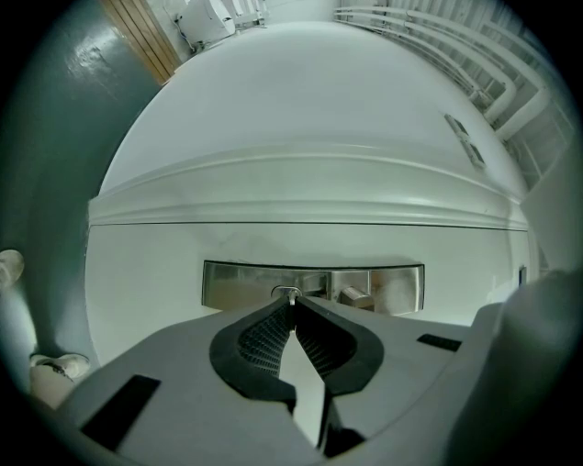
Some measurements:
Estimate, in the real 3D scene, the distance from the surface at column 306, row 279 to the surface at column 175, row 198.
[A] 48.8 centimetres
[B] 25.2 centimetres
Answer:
[B]
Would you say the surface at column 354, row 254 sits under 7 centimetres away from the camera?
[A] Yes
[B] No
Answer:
[B]
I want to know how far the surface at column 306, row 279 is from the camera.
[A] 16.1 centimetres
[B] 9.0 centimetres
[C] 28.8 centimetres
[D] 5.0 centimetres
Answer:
[A]
